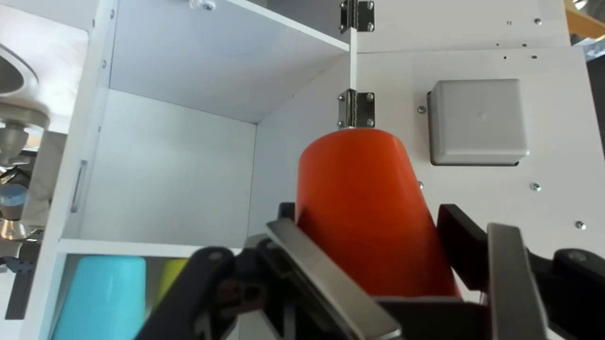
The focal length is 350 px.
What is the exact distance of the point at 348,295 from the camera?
85mm

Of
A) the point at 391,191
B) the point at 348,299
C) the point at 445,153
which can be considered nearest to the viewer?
the point at 348,299

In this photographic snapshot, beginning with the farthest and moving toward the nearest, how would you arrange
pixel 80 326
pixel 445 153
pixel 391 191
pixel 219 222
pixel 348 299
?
pixel 219 222 → pixel 445 153 → pixel 80 326 → pixel 391 191 → pixel 348 299

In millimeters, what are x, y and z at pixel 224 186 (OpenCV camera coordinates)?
(-135, 24, 584)

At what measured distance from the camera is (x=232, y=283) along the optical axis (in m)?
0.107

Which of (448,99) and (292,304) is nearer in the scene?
(292,304)

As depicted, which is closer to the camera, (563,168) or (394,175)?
(394,175)

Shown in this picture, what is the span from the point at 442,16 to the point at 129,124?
458 millimetres

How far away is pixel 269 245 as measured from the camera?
118 mm

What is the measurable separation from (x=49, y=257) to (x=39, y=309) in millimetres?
32

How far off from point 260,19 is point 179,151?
284 millimetres

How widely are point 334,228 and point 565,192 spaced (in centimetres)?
33.9

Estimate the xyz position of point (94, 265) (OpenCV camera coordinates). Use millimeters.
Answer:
(-186, 83, 308)

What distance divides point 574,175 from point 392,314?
386mm

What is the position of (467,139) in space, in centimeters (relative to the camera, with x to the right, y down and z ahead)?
(16.4, -3.3, 34.9)

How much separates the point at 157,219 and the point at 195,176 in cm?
8.8

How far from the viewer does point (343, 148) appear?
0.505 ft

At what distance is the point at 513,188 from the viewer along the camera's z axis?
361 mm

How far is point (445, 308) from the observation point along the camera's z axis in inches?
3.53

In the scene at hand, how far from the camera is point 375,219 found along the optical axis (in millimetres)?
132

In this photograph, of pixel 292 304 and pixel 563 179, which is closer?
pixel 292 304

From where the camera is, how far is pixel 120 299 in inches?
12.26

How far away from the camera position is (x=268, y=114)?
22.82 inches
